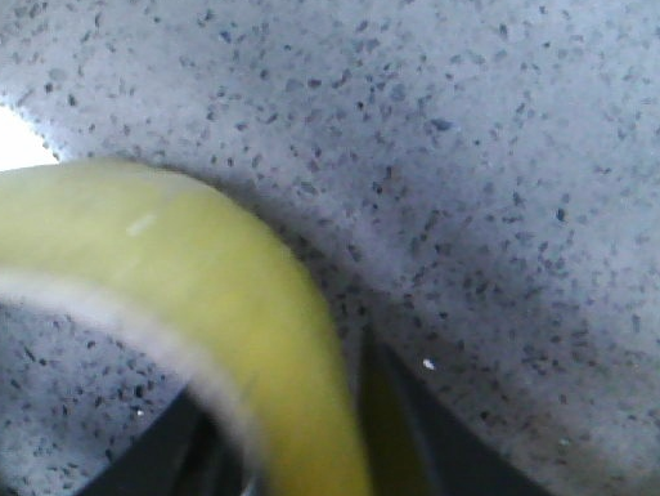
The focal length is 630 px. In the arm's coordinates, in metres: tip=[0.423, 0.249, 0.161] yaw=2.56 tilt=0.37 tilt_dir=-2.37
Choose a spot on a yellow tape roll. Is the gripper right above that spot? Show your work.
Yellow tape roll: pixel (166, 251)
Going straight down, the gripper lands at: (302, 398)
Gap right in the picture ~ -0.020 m
Gap up in the picture ~ 0.029 m
Picture right, in the arm's axes = (cos(yaw), sin(yaw)) = (cos(2.56), sin(2.56)) = (-0.836, 0.549)
Picture up, in the arm's axes = (-sin(yaw), cos(yaw)) = (-0.549, -0.836)
Move = gap right * picture right + gap up * picture up = -0.020 * (-0.836, 0.549) + 0.029 * (-0.549, -0.836) = (0.001, -0.035) m
New position = tip + move = (0.423, 0.249) + (0.001, -0.035) = (0.424, 0.214) m
Distance to move = sqrt(0.001**2 + (-0.035)**2) = 0.035 m
Lined up (within 0.02 m)? 0.035 >= 0.02, so no
